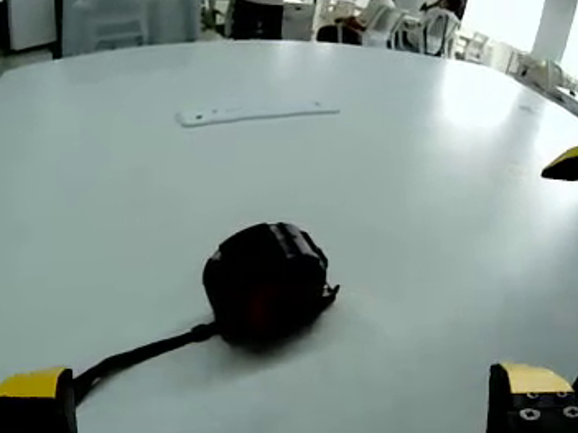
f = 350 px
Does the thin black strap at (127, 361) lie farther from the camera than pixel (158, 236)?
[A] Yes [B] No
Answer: [B]
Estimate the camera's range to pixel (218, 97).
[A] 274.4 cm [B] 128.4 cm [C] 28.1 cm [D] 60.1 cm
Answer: [D]
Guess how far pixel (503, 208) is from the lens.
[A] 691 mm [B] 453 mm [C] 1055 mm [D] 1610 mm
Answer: [B]
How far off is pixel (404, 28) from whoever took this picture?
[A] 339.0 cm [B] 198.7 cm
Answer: [A]
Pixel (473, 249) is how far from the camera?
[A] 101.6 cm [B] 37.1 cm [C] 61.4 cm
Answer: [B]
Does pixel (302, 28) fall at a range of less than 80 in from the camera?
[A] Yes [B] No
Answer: [B]
